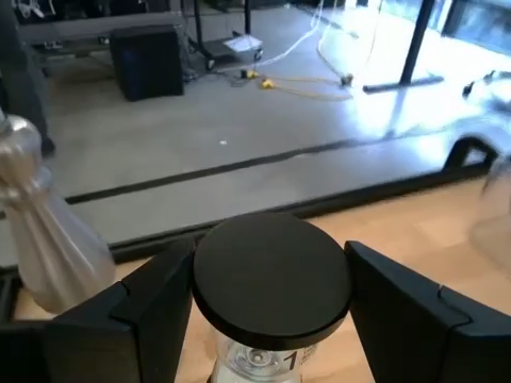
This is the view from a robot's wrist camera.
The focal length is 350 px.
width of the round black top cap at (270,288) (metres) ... 0.042
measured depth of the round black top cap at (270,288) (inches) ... 3.6
